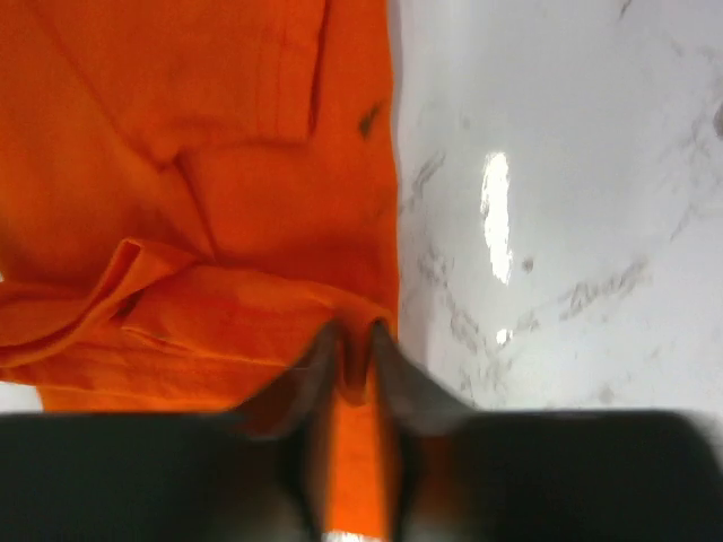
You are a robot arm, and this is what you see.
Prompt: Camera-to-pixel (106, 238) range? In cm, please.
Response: 18.9

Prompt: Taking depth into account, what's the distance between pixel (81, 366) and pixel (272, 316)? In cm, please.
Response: 8.9

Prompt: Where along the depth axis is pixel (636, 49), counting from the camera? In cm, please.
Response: 14.8

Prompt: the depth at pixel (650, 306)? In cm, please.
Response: 18.2

